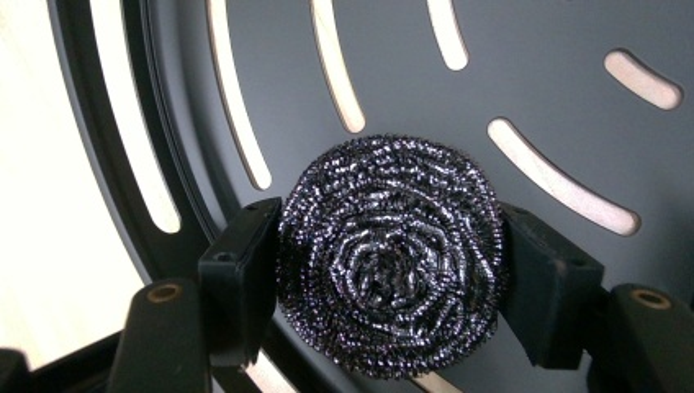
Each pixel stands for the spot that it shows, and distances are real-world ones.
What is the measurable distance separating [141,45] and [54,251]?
96 millimetres

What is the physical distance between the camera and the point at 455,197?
0.231 feet

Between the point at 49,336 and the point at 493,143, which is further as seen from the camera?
the point at 49,336

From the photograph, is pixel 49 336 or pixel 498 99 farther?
pixel 49 336

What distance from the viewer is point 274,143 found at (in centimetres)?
13.3

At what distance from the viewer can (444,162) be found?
72mm

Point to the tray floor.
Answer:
[531, 74]

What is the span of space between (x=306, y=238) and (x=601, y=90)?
107 mm

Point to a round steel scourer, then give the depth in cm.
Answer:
(392, 254), 6.9 cm

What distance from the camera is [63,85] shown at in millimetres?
148

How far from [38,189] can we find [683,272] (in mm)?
245

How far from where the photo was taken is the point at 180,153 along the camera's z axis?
0.451 feet

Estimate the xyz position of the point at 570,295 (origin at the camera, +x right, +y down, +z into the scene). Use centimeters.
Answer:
(3.9, 1.7, 6.1)

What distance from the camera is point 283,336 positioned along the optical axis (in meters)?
0.126

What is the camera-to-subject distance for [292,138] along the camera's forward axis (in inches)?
5.17

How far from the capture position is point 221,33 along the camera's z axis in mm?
134

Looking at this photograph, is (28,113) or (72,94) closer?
(72,94)

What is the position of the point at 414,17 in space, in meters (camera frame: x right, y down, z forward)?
(0.024, -0.061, 0.122)

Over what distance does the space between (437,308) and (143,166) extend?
0.422 ft
